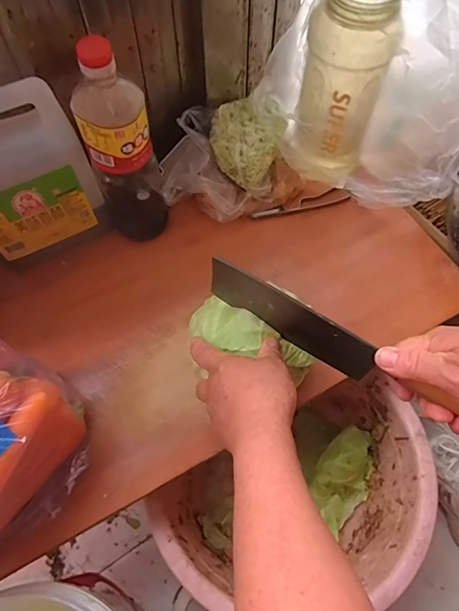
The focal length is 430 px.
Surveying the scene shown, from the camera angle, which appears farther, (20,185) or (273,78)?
(273,78)

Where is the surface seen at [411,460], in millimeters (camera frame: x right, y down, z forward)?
(254, 217, 601)

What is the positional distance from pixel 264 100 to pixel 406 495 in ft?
1.916

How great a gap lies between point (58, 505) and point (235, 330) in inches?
10.88

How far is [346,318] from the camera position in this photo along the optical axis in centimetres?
57.8

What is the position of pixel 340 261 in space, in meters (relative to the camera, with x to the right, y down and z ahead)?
(0.161, -0.064, 0.623)

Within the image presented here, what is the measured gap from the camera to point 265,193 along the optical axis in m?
0.624

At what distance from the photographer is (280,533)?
0.803ft

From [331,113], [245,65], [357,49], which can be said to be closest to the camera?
[357,49]

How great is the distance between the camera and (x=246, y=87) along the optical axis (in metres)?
0.644

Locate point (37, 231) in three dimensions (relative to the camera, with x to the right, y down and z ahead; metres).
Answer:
(-0.245, -0.095, 0.549)

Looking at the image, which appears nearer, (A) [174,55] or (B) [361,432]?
(A) [174,55]

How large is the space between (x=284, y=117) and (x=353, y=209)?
167 mm

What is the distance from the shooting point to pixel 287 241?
0.622 meters

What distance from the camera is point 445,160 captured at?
21.97 inches

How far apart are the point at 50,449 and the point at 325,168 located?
509 mm

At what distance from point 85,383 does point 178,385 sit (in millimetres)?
115

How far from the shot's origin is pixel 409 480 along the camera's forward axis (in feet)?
1.961

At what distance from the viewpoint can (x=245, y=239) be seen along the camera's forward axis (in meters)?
0.607

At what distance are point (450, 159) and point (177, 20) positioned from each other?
1.271 ft

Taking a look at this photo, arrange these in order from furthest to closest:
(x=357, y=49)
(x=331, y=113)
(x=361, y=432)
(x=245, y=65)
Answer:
(x=361, y=432)
(x=245, y=65)
(x=331, y=113)
(x=357, y=49)

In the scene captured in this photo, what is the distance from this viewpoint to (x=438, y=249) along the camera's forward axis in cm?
61.8

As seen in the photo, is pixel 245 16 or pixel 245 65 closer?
pixel 245 16
